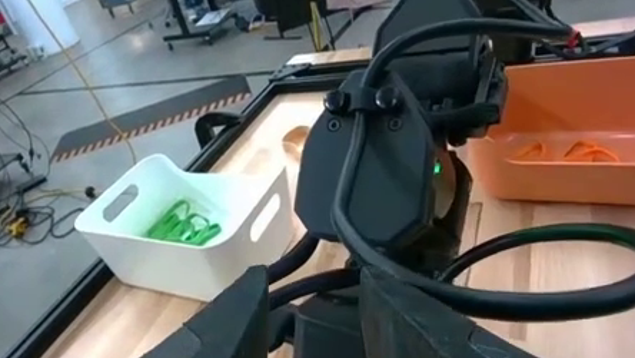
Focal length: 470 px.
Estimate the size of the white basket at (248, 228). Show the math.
Physical size ≈ 21.8 cm
Edges: (78, 217), (290, 238)
Size in the image = √((290 − 78)² + (238 − 217)²) = 213 px
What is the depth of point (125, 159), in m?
2.898
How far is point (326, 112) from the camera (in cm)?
21.8
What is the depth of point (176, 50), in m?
4.549
